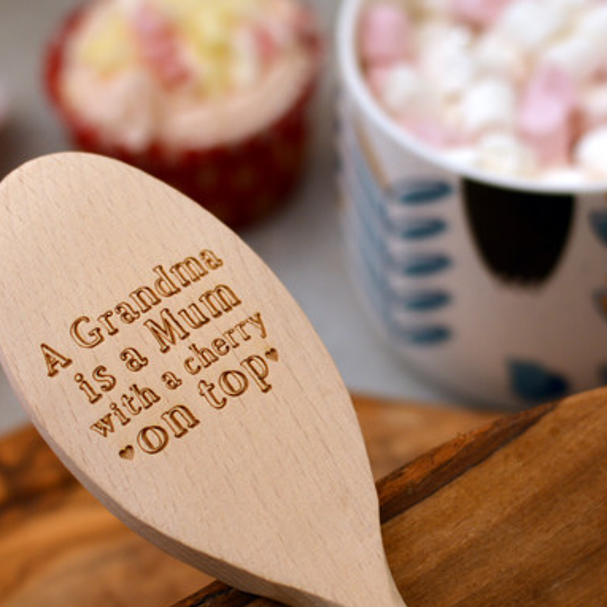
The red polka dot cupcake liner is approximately 6.5 centimetres in width.
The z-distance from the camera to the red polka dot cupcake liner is 36.2 centimetres.
